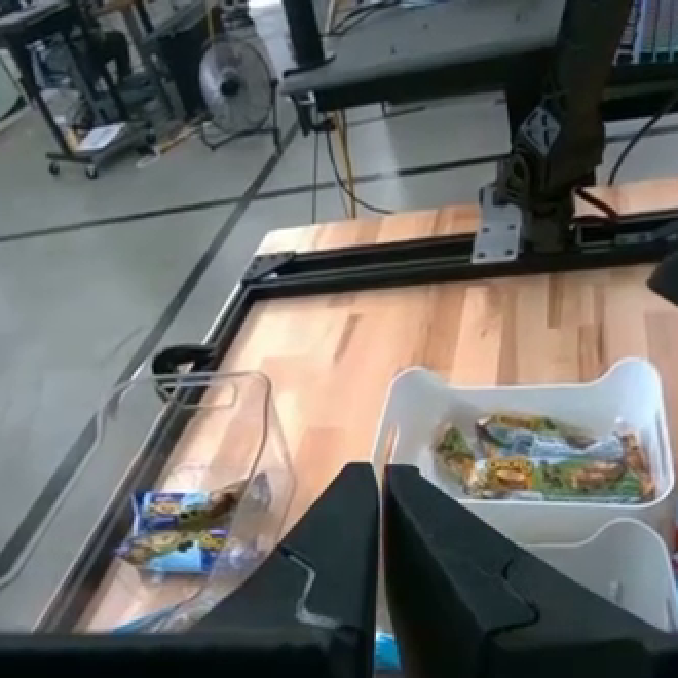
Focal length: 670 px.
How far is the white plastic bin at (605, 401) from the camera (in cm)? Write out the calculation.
Real size ≈ 20.7 cm
Opposite edges: (374, 454), (668, 449)
Size in the image = √((668 − 374)² + (454 − 449)²) = 294 px
Depth = focal length × real size ÷ size in the image = 670 × 20.7 ÷ 294 = 47.2 cm
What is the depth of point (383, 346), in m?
0.71
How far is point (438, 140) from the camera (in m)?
3.16
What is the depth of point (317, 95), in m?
1.03
